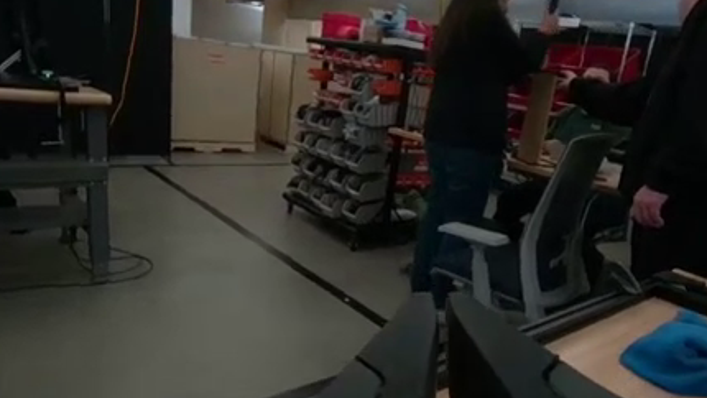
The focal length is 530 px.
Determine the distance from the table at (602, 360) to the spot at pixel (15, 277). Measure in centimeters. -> Roughly 274.2 cm.
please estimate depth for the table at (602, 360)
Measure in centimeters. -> Somewhere near 53.2 cm.
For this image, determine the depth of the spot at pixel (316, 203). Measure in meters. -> About 3.814 m.
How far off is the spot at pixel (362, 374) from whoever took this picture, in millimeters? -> Estimated at 69 mm.
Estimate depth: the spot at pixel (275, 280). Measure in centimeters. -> 288.1 cm from the camera.
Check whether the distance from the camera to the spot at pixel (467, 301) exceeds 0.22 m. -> Nope
